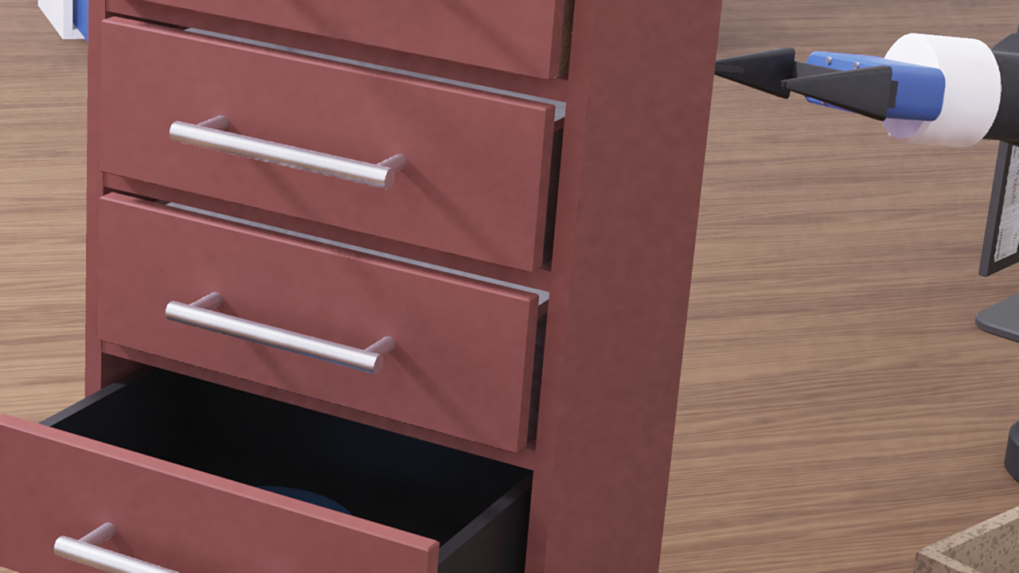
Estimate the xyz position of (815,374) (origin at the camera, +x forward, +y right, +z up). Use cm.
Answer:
(187.6, 26.7, -7.7)

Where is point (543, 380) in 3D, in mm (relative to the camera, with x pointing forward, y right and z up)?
(1141, 18, -50)

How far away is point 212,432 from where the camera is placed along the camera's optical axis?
135.3cm

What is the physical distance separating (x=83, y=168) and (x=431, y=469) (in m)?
1.08

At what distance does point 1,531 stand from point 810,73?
23.46 inches

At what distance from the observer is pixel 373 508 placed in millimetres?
1301

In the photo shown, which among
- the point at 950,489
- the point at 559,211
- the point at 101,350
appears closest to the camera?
the point at 559,211

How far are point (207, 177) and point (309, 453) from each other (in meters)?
0.22

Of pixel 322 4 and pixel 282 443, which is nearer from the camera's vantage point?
pixel 322 4

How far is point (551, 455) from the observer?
3.778ft

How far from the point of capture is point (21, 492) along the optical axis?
117.7 centimetres

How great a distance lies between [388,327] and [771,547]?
1.632ft

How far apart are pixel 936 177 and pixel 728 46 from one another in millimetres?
604

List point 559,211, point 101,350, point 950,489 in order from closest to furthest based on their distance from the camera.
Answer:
point 559,211 < point 101,350 < point 950,489

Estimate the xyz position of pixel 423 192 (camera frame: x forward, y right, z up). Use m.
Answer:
(1.127, -0.045, 0.049)

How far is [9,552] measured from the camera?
1.19 meters

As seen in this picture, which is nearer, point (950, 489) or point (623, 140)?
point (623, 140)

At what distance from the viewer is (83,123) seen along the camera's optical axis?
242.0cm

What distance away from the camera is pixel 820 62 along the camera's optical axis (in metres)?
1.42

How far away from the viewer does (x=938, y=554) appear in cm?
139.5

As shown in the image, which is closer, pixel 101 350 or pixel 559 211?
pixel 559 211

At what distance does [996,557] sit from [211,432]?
53.3 centimetres

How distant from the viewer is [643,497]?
1304 millimetres
